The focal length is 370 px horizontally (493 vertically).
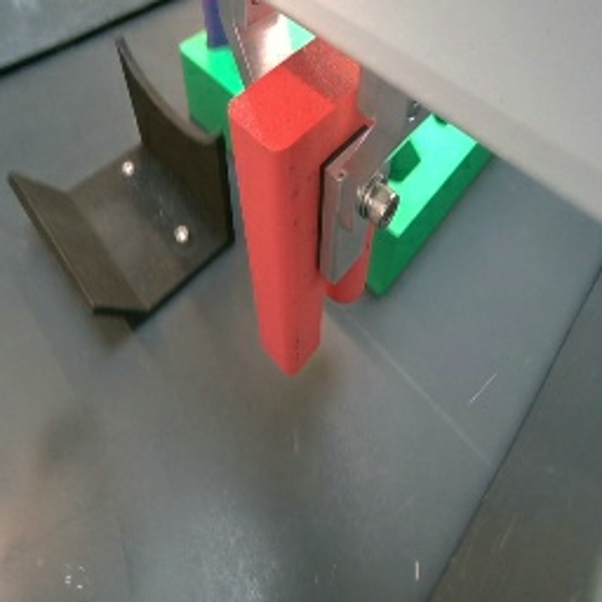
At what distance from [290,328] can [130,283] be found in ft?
0.484

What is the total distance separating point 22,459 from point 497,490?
26.7 centimetres

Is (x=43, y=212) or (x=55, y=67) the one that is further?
(x=55, y=67)

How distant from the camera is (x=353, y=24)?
0.077 meters

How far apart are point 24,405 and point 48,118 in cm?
22.6

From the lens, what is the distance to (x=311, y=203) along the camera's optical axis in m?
0.125

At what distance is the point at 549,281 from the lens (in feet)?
0.915

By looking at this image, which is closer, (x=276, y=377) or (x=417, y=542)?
(x=417, y=542)

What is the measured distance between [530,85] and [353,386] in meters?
0.189

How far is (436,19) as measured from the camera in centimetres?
6.5

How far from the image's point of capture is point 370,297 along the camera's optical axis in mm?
266

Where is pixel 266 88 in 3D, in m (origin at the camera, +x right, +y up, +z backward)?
(-0.008, 0.049, -0.112)

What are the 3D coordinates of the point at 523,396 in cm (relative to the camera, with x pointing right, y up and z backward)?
(14.9, -4.6, -23.6)

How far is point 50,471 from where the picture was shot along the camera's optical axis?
0.205 metres

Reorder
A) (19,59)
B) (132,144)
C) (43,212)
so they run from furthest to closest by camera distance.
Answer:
1. (19,59)
2. (132,144)
3. (43,212)

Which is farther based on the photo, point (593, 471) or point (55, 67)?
point (55, 67)

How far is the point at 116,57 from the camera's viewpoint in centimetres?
39.2

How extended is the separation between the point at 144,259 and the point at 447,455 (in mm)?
225

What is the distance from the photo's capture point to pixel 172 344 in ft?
0.800

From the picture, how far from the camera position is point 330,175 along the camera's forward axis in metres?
0.116

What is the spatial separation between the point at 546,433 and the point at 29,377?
312mm

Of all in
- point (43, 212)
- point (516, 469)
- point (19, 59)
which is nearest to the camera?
point (516, 469)

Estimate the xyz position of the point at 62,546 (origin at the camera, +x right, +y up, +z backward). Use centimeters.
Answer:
(-12.1, -9.6, -19.0)
